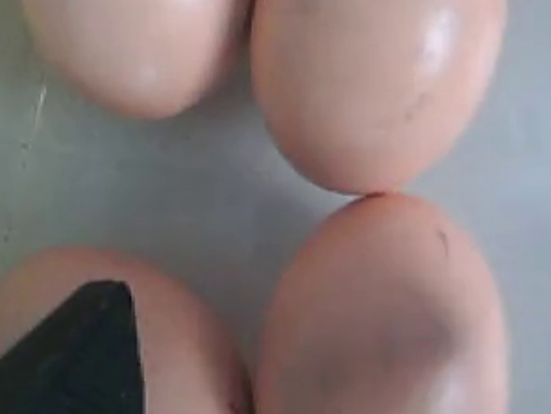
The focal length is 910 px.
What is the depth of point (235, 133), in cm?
18.7
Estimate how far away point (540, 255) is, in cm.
18.1
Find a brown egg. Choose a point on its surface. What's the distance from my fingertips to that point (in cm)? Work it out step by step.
Where the fingertips would meet: at (351, 341), depth ~ 12.0 cm
Brown egg: at (381, 377), depth ~ 13.4 cm
Ahead = object depth - fingertip depth = 13.4 - 12.0 = 1.4 cm
Right of the fingertips ~ 0.5 cm
Down from the fingertips ~ 0.9 cm
Total distance = sqrt(ahead**2 + right**2 + down**2) = sqrt(1.4**2 + 0.5**2 + 0.9**2) = 1.7 cm
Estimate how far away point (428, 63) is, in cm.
13.1
